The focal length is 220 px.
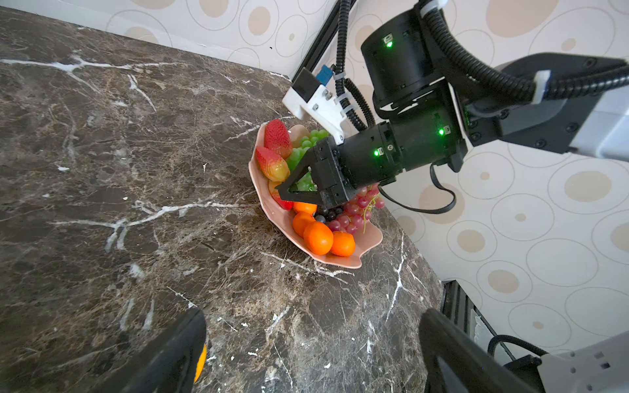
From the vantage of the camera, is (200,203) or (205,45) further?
(205,45)

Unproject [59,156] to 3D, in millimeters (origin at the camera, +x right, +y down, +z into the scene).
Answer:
(-255, -37, 221)

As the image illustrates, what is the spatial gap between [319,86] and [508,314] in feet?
2.28

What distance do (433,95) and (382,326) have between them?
0.32 m

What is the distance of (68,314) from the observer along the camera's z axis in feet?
0.56

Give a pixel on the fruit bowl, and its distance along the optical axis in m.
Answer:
[340, 261], 0.293 m

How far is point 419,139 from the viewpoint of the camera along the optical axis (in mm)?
205

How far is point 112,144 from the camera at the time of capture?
0.26 metres

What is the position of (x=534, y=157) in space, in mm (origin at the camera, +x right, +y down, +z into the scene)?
(469, -75, 463)

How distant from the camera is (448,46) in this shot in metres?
0.17

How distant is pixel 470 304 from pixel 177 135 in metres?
0.75

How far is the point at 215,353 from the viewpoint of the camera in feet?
0.69

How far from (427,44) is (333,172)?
0.13 m

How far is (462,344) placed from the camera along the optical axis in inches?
2.81

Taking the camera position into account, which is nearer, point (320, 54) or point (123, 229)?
point (123, 229)

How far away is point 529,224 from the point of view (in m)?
0.49

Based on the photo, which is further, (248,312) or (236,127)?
(236,127)

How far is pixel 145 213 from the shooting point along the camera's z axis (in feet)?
0.79
